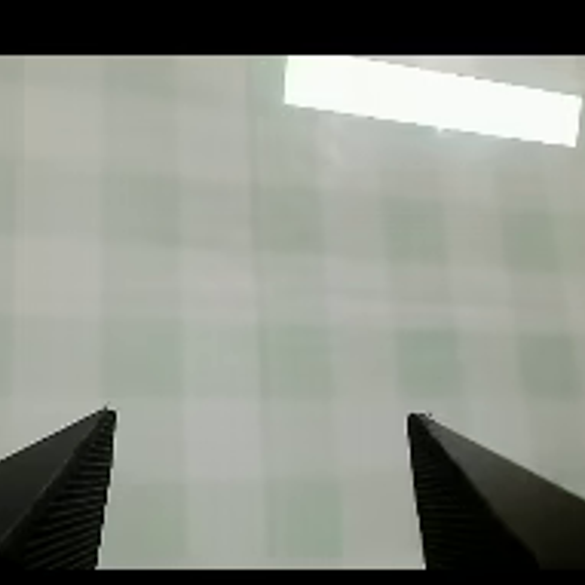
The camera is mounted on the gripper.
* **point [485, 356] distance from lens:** 40cm
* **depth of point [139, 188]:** 36cm
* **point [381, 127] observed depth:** 42cm
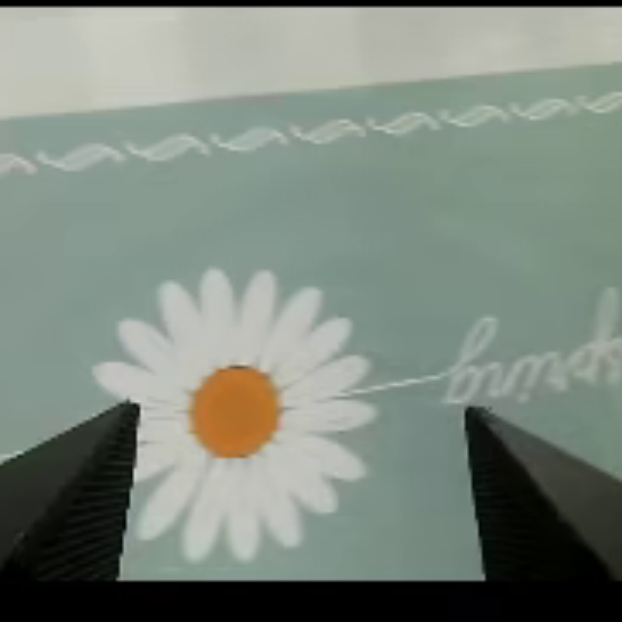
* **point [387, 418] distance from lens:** 36cm
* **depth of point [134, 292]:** 33cm
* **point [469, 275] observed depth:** 37cm
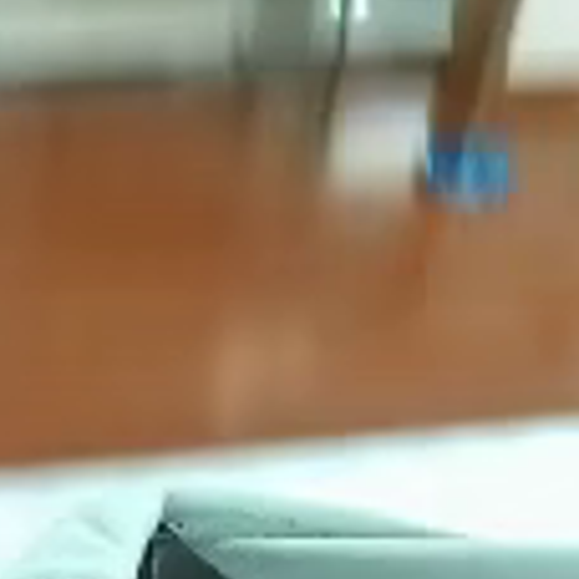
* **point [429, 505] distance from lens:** 90cm
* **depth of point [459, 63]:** 140cm
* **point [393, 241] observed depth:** 115cm
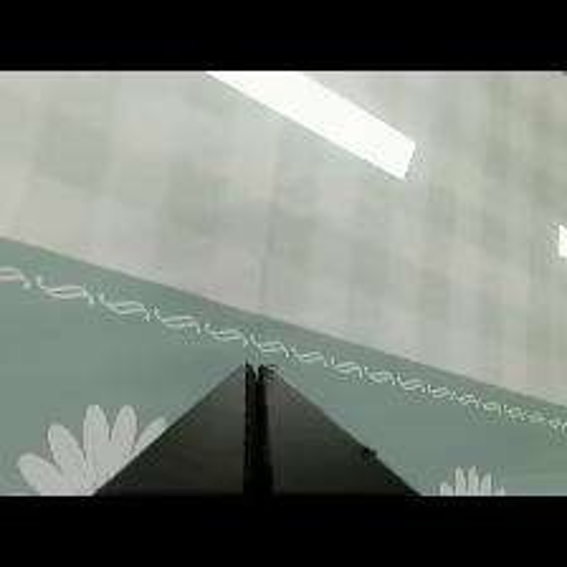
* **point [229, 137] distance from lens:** 39cm
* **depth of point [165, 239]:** 36cm
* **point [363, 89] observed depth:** 47cm
